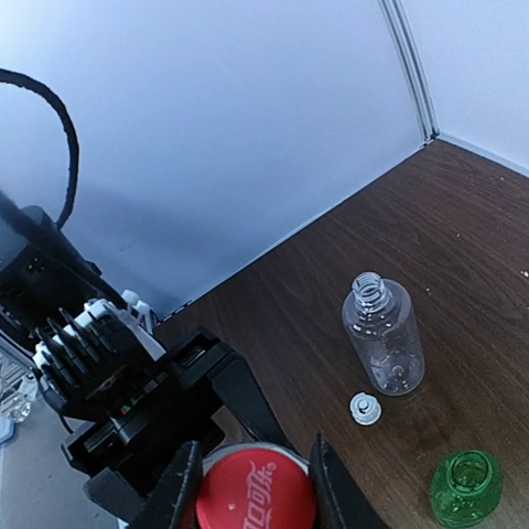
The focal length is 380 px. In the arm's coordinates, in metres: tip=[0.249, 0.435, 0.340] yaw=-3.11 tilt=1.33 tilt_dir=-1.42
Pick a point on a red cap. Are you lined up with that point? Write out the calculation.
Red cap: pixel (257, 487)
Spot straight below the gripper: (255, 462)
Gap right in the picture: about 0.005 m
Gap up in the picture: about -0.011 m
Picture right, in the arm's axes = (cos(yaw), sin(yaw)) = (cos(-3.11), sin(-3.11)) = (-1.000, -0.032)
Picture up, in the arm's axes = (-sin(yaw), cos(yaw)) = (0.032, -1.000)
Move = gap right * picture right + gap up * picture up = 0.005 * (-1.000, -0.032) + (-0.011) * (0.032, -1.000) = (-0.005, 0.011) m
New position = tip + move = (0.249, 0.435) + (-0.005, 0.011) = (0.244, 0.446) m
Distance to move = sqrt((-0.005)^2 + 0.011^2) = 0.012 m
Lined up (within 0.02 m)? 0.012 < 0.02, so yes
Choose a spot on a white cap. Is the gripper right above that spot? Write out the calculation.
White cap: pixel (365, 407)
Spot straight below the gripper: (255, 462)
Gap right in the picture: about -0.007 m (measured parallel to the ground, though from here the point appears right of the landing spot)
Gap up in the picture: about 0.157 m
Picture right, in the arm's axes = (cos(yaw), sin(yaw)) = (cos(-3.11), sin(-3.11)) = (-1.000, -0.032)
Picture up, in the arm's axes = (-sin(yaw), cos(yaw)) = (0.032, -1.000)
Move = gap right * picture right + gap up * picture up = -0.007 * (-1.000, -0.032) + 0.157 * (0.032, -1.000) = (0.012, -0.157) m
New position = tip + move = (0.249, 0.435) + (0.012, -0.157) = (0.261, 0.278) m
Distance to move = sqrt(0.012^2 + (-0.157)^2) = 0.157 m
Lined up (within 0.02 m)? 0.157 >= 0.02, so no
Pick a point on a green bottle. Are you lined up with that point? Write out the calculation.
Green bottle: pixel (467, 482)
Spot straight below the gripper: (255, 462)
Gap right in the picture: about 0.067 m
Gap up in the picture: about 0.015 m (measured parallel to the ground, though from here the point appears below the landing spot)
Picture right, in the arm's axes = (cos(yaw), sin(yaw)) = (cos(-3.11), sin(-3.11)) = (-1.000, -0.032)
Picture up, in the arm's axes = (-sin(yaw), cos(yaw)) = (0.032, -1.000)
Move = gap right * picture right + gap up * picture up = 0.067 * (-1.000, -0.032) + 0.015 * (0.032, -1.000) = (-0.067, -0.017) m
New position = tip + move = (0.249, 0.435) + (-0.067, -0.017) = (0.182, 0.418) m
Distance to move = sqrt((-0.067)^2 + (-0.017)^2) = 0.069 m
Lined up (within 0.02 m)? 0.069 >= 0.02, so no
